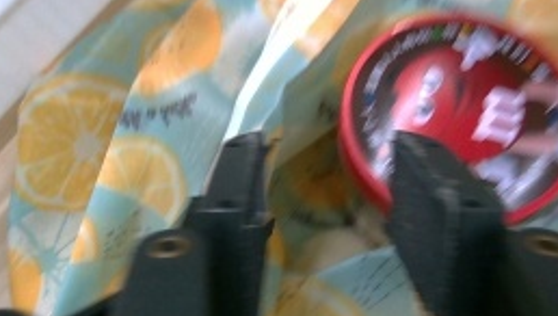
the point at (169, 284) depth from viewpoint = 0.064 meters
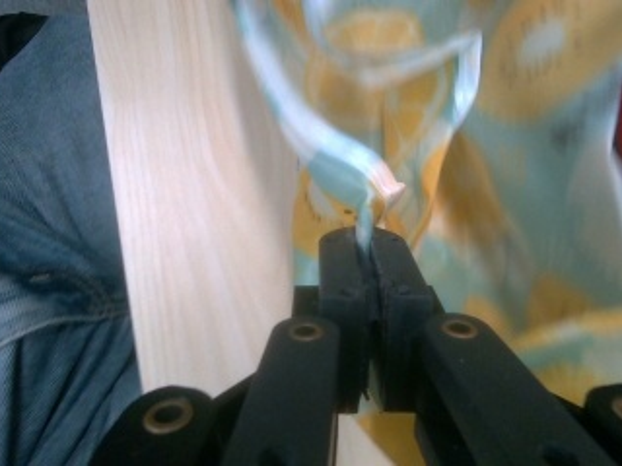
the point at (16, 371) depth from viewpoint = 0.211 meters
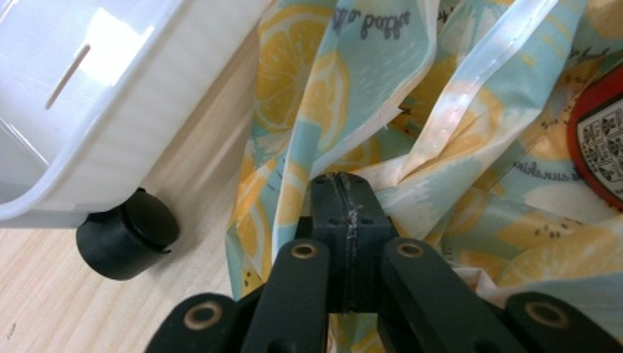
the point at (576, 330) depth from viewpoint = 0.051 meters
